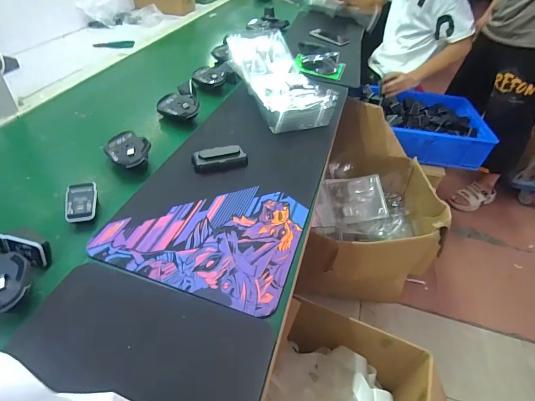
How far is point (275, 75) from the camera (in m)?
0.828
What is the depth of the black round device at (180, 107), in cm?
78.4
